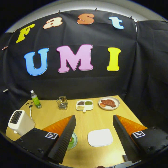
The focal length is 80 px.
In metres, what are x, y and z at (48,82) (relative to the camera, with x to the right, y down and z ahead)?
(-0.390, -0.019, 0.773)

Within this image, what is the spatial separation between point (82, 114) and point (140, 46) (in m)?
1.10

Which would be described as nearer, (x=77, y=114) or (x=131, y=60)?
(x=77, y=114)

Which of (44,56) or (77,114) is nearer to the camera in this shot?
(77,114)

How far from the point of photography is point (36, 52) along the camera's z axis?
2.100ft

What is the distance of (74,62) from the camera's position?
0.72 meters

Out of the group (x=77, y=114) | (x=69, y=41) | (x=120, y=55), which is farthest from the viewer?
(x=120, y=55)

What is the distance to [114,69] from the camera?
0.78m

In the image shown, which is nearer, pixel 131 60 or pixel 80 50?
pixel 80 50

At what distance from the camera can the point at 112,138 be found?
295 millimetres

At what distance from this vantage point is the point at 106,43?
26.47 inches

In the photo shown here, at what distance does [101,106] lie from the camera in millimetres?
610

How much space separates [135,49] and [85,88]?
2.765ft

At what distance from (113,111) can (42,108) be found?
0.66 meters

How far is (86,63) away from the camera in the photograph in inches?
28.82

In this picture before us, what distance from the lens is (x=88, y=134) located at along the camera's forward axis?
1.159 ft

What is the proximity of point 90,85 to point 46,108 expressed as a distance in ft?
1.77

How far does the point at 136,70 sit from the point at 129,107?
0.57 metres

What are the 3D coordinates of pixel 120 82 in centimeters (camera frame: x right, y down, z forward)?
(42.6, -2.4, 83.8)

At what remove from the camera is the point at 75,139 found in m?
0.31

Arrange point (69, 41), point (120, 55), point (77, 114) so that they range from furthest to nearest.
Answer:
point (120, 55) > point (69, 41) > point (77, 114)

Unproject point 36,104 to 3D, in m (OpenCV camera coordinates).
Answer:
(-0.475, 0.210, 0.616)

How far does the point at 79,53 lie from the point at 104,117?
0.67m
